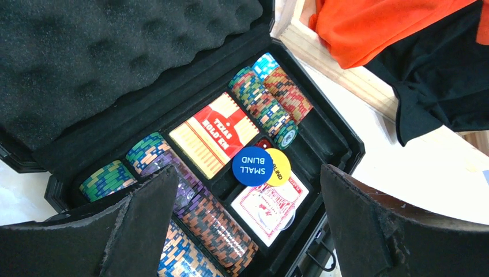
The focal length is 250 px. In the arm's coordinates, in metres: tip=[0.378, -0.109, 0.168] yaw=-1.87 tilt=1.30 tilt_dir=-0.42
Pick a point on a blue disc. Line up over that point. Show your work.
Blue disc: pixel (253, 166)
Where the gripper would land: (203, 198)
Offset right in the image ≈ 0.061 m
Offset up in the image ≈ 0.044 m
Image right, in the arm's axes = (cos(yaw), sin(yaw)) = (cos(-1.87), sin(-1.87)) = (-0.295, -0.956)
Image up, in the arm's axes = (-sin(yaw), cos(yaw)) = (0.956, -0.295)
Move = offset right × image right + offset up × image up = 0.061 × (-0.295, -0.956) + 0.044 × (0.956, -0.295) = (0.024, -0.071) m
Target = tip + move = (0.378, -0.109) + (0.024, -0.071) = (0.402, -0.180) m
Length of the move = √(0.024² + (-0.071)²) = 0.075 m
Lined up to begin with (within 0.02 m)? 0.075 ≥ 0.02, so no
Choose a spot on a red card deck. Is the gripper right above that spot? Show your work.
Red card deck: pixel (216, 134)
Where the gripper would land: (203, 198)
Offset right in the image ≈ 0.014 m
Offset up in the image ≈ 0.076 m
Image right, in the arm's axes = (cos(yaw), sin(yaw)) = (cos(-1.87), sin(-1.87)) = (-0.295, -0.956)
Image up, in the arm's axes = (-sin(yaw), cos(yaw)) = (0.956, -0.295)
Move = offset right × image right + offset up × image up = 0.014 × (-0.295, -0.956) + 0.076 × (0.956, -0.295) = (0.069, -0.036) m
Target = tip + move = (0.378, -0.109) + (0.069, -0.036) = (0.447, -0.145) m
Length of the move = √(0.069² + (-0.036)²) = 0.078 m
Lined up (within 0.02 m)? 0.078 ≥ 0.02, so no
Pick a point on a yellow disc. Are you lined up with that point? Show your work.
Yellow disc: pixel (282, 168)
Where the gripper would land: (203, 198)
Offset right in the image ≈ 0.103 m
Offset up in the image ≈ 0.047 m
Image right, in the arm's axes = (cos(yaw), sin(yaw)) = (cos(-1.87), sin(-1.87)) = (-0.295, -0.956)
Image up, in the arm's axes = (-sin(yaw), cos(yaw)) = (0.956, -0.295)
Move = offset right × image right + offset up × image up = 0.103 × (-0.295, -0.956) + 0.047 × (0.956, -0.295) = (0.015, -0.112) m
Target = tip + move = (0.378, -0.109) + (0.015, -0.112) = (0.393, -0.221) m
Length of the move = √(0.015² + (-0.112)²) = 0.113 m
Lined up (within 0.02 m)? 0.113 ≥ 0.02, so no
